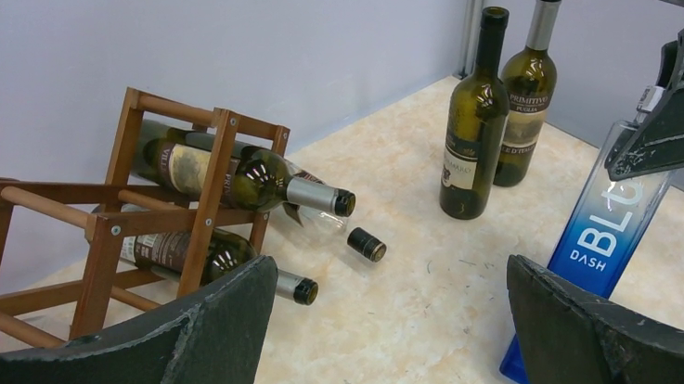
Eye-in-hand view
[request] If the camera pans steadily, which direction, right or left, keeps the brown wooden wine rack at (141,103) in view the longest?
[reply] left
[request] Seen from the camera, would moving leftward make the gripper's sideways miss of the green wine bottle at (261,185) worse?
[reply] no
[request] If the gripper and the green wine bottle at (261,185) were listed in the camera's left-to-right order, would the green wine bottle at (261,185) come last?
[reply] no
